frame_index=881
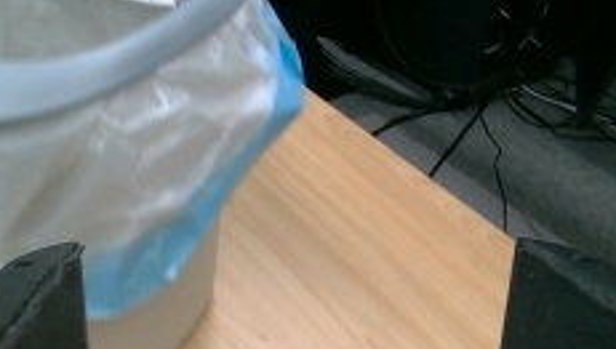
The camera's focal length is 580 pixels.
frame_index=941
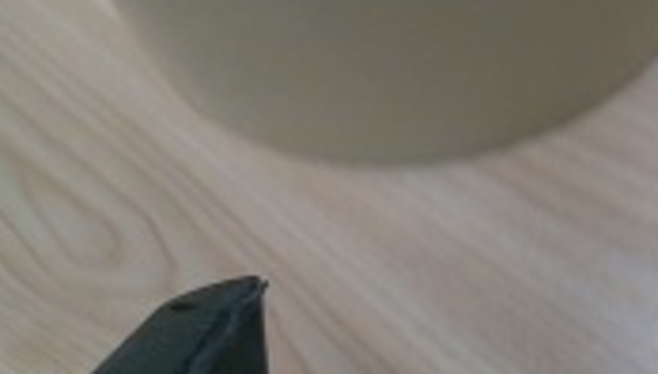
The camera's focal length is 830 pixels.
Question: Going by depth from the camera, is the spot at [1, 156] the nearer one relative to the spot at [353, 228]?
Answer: No.

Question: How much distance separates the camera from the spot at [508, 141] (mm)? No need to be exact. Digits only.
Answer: 160

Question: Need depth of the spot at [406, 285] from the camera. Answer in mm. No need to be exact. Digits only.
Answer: 150

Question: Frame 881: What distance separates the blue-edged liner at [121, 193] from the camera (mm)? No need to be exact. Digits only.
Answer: 217

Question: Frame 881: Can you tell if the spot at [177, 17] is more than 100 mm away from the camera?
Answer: Yes.

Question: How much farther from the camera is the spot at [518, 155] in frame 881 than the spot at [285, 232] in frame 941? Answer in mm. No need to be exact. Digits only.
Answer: 1607

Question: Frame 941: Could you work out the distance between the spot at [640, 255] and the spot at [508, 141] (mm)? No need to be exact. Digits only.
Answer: 35

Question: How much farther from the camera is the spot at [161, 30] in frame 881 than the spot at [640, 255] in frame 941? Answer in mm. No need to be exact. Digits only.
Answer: 85

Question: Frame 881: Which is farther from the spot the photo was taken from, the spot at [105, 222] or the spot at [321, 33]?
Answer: spot at [321, 33]

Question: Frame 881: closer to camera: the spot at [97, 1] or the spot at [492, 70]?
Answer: spot at [97, 1]

